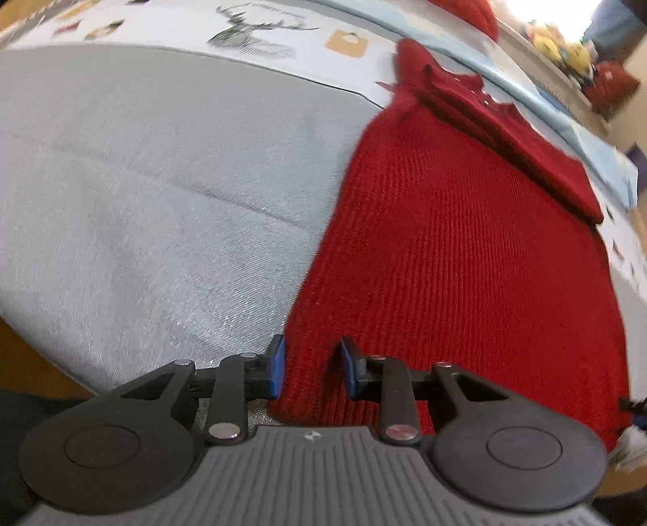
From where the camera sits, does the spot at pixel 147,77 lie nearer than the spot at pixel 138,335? Nope
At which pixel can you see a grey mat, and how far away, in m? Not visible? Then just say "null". 141,182, 0.187m
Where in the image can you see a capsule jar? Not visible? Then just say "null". null
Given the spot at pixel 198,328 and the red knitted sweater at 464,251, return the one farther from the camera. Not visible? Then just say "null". The red knitted sweater at 464,251
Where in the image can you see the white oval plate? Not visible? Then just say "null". null
